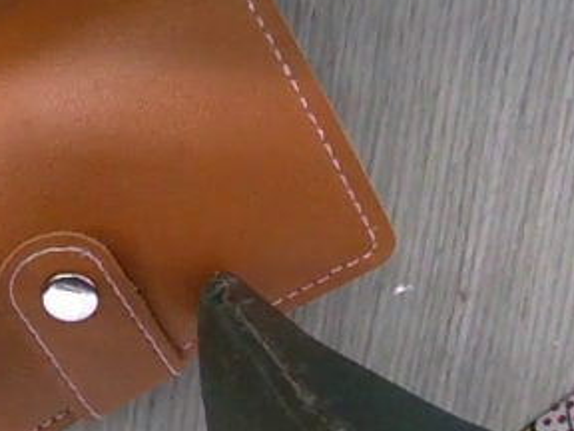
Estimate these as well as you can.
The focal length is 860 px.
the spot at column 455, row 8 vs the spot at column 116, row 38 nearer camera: spot at column 116, row 38
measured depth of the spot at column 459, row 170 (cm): 18.2
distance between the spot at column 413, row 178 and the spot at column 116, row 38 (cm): 7.0
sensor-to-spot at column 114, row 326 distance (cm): 14.4
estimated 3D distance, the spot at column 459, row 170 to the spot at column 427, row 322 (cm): 3.2
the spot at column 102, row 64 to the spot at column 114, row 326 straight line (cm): 4.4
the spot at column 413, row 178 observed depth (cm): 18.0
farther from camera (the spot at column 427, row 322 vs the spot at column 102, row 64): spot at column 427, row 322
